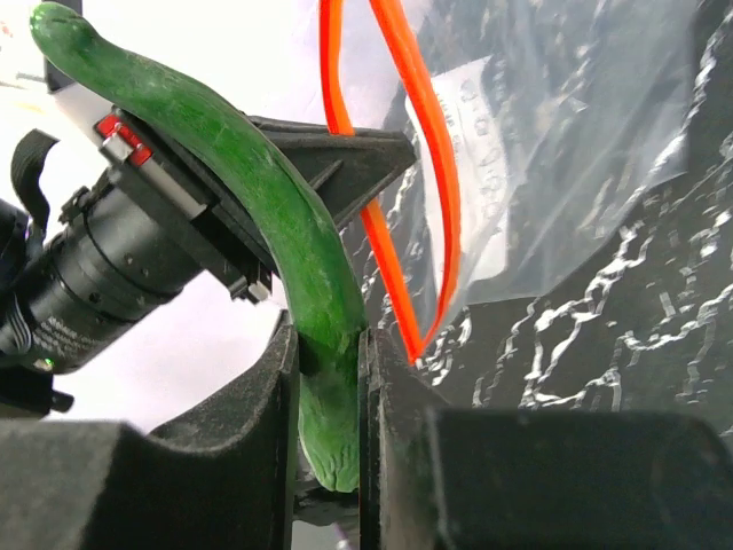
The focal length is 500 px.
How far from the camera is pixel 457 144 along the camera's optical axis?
0.55m

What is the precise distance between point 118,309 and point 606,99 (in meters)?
0.41

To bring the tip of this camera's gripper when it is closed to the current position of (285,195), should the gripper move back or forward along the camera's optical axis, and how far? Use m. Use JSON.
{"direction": "back", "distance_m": 0.023}

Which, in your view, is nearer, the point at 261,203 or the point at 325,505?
the point at 261,203

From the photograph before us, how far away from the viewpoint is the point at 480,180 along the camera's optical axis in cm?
51.2

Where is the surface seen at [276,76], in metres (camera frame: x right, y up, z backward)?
(-0.113, 0.249, -0.622)

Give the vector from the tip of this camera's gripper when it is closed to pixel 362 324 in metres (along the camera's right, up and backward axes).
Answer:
(0.008, 0.005, 0.015)

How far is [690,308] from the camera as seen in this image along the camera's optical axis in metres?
0.34

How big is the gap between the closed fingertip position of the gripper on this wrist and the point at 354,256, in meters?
0.52

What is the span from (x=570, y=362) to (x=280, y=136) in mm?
300

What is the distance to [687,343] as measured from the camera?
335mm

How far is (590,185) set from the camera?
1.362 ft

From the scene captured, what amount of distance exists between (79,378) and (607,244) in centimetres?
65.0

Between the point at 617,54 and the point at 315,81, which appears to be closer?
the point at 617,54

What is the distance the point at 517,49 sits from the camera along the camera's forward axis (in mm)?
510

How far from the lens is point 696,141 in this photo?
0.36 metres

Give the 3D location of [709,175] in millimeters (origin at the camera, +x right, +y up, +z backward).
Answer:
(239, 69, -345)

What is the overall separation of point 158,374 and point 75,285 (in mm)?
542

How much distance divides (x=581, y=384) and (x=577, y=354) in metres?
0.02

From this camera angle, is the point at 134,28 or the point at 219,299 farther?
the point at 219,299

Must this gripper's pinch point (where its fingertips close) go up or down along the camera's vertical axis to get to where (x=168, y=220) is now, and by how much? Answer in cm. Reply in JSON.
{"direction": "up", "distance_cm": 4.0}

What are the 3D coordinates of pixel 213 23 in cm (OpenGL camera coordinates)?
(-17.5, 28.7, -56.5)

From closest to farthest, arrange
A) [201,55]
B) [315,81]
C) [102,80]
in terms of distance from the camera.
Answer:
[102,80] < [201,55] < [315,81]

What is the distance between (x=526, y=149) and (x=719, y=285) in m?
0.21

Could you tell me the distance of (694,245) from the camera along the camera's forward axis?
343mm

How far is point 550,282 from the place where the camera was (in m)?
0.43

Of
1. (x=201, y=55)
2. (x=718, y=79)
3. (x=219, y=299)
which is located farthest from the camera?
(x=219, y=299)
